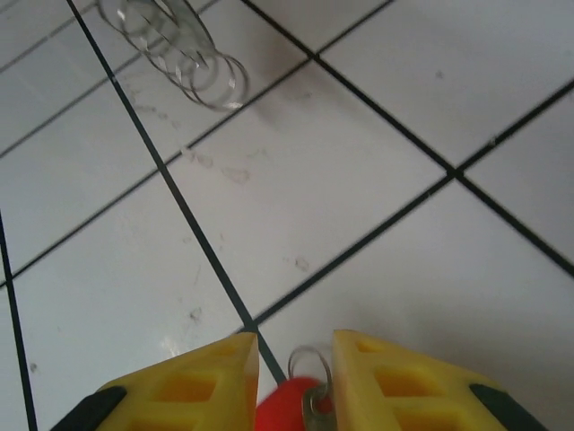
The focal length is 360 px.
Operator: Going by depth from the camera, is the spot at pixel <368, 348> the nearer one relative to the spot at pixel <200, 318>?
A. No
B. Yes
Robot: B. Yes
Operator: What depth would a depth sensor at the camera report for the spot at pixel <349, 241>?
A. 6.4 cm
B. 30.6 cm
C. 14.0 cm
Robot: C. 14.0 cm
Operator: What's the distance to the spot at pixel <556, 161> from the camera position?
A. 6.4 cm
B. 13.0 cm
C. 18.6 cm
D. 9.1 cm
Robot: B. 13.0 cm
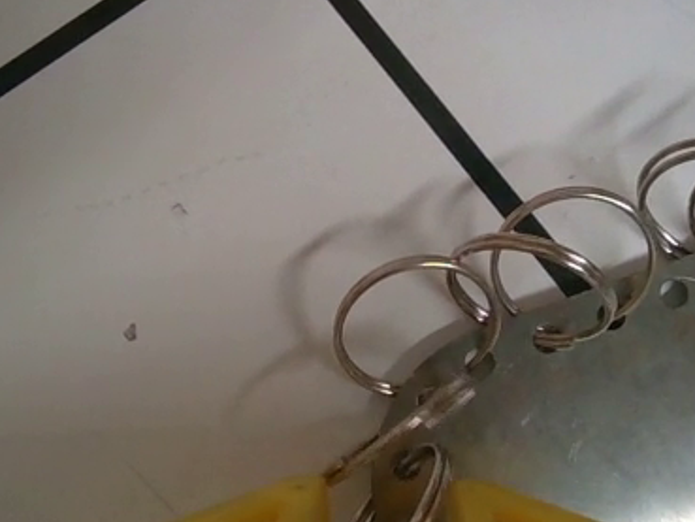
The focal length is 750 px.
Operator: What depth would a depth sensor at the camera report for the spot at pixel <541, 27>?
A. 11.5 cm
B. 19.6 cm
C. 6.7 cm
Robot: A. 11.5 cm
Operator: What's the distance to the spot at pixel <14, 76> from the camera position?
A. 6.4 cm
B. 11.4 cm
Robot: B. 11.4 cm
